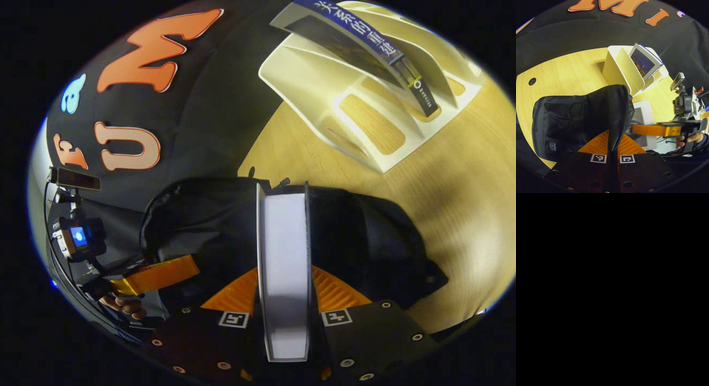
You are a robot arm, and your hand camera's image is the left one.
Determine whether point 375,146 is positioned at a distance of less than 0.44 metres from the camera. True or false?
true

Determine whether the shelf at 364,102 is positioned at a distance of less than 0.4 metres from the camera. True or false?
true

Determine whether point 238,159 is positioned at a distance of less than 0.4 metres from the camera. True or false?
false

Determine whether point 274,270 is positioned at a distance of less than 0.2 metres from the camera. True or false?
true

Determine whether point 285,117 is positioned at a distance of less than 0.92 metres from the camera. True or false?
true

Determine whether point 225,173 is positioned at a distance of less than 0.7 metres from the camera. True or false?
false

